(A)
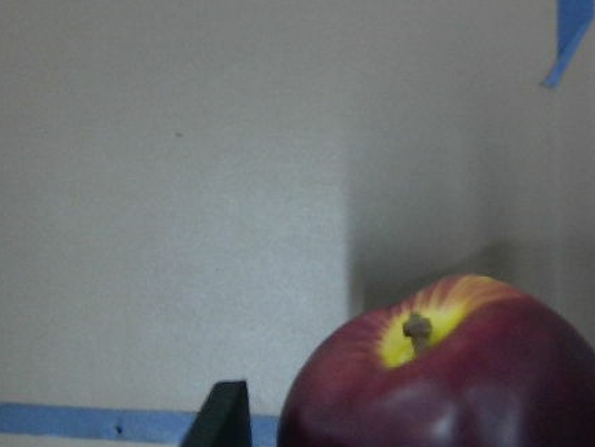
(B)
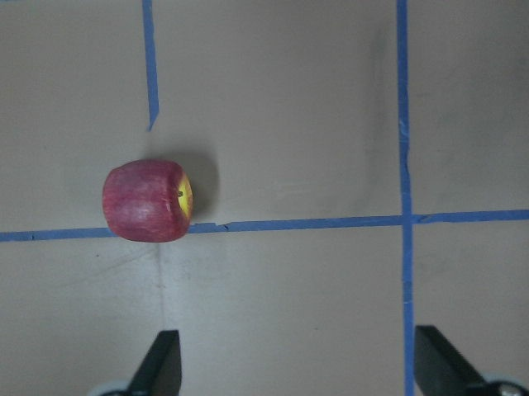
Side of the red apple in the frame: left.
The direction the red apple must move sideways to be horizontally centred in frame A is left.
